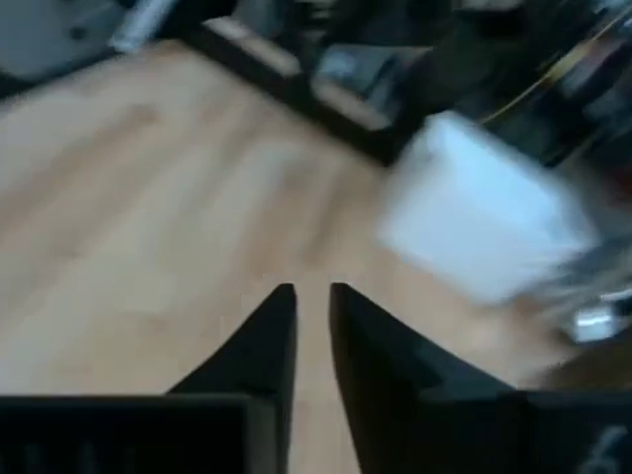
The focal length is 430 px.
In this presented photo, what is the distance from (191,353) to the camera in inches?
11.16

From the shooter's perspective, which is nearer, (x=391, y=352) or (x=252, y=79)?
(x=391, y=352)

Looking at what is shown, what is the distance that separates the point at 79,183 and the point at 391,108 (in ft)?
1.476

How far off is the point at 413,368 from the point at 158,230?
309mm

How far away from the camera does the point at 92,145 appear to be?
37.0 centimetres

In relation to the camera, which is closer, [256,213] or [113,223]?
[113,223]

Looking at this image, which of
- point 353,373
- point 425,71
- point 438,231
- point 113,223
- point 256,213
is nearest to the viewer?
point 353,373

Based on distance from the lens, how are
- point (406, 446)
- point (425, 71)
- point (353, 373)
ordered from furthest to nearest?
point (425, 71), point (353, 373), point (406, 446)

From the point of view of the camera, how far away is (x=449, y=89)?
577 mm

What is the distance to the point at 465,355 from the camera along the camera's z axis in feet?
1.341

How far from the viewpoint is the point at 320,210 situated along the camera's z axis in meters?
0.457

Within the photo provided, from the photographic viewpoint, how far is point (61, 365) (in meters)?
0.240

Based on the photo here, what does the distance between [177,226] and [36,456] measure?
33.3 centimetres

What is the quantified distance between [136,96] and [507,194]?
455 mm

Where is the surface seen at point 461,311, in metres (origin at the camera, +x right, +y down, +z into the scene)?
(0.146, 0.075, 0.451)

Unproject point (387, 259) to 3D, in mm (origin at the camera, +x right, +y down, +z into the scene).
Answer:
(72, 23, 454)

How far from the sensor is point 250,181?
43.6 centimetres

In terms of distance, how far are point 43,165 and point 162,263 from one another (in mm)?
129

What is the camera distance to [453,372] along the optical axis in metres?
0.066

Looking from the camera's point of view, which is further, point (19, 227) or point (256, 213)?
point (256, 213)

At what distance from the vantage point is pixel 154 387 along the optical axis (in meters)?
0.258

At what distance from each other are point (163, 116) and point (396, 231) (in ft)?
0.911

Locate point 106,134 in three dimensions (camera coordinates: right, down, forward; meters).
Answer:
(-0.193, -0.095, 0.386)
